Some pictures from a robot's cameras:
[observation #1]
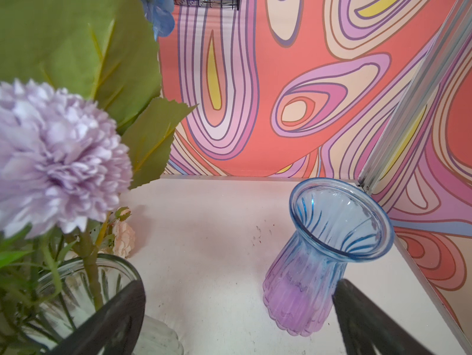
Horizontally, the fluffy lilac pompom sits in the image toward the left.
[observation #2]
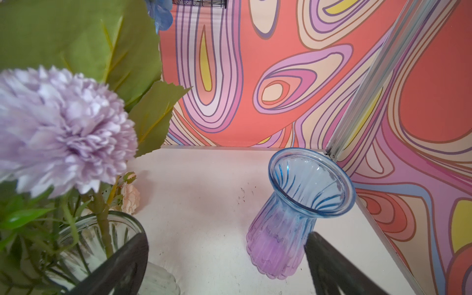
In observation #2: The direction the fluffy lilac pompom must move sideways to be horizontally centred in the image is right.
